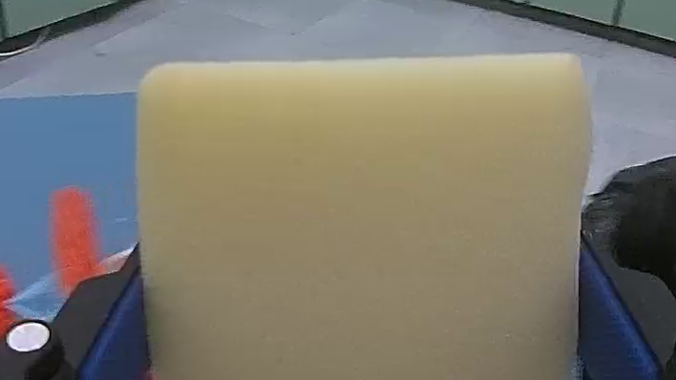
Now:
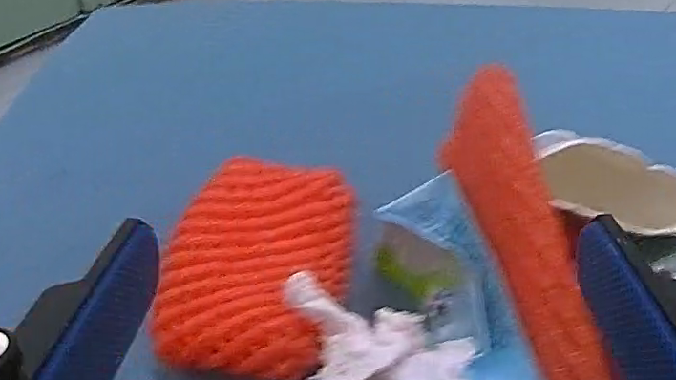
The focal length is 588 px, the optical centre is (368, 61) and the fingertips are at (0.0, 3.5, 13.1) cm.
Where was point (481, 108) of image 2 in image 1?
[61, 223]
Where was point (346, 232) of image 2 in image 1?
[0, 317]
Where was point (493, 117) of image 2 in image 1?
[67, 231]
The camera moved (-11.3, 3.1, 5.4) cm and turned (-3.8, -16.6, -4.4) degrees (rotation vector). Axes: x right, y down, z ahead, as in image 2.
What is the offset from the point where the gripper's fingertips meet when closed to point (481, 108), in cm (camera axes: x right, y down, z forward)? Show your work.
Match in image 1: (61, 223)
Lens distortion: too large to triangulate
Depth by eye ≈ 21.1 cm
Right of the camera = (x − centre x) × depth / focal length = (481 − 368) × 21.1 / 588 = 4.1 cm
Down from the camera = (y − centre y) × depth / focal length = (108 − 61) × 21.1 / 588 = 1.7 cm
Offset = (right, down, depth) − fingertips = (4.1, 1.7, 21.1) − (0.0, 3.5, 13.1) = (4.1, -1.8, 8.0) cm
Between the fingers? no
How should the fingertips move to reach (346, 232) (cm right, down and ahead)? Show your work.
Match in image 1: (0, 317)
Lens distortion: too large to triangulate
Depth by eye ≈ 24.3 cm
Right of the camera ≈ -0.9 cm
Down from the camera ≈ 7.3 cm
Offset = (right, down, depth) − fingertips = (-0.9, 7.3, 24.3) − (0.0, 3.5, 13.1) = (-0.9, 3.8, 11.2) cm
Between the fingers? no
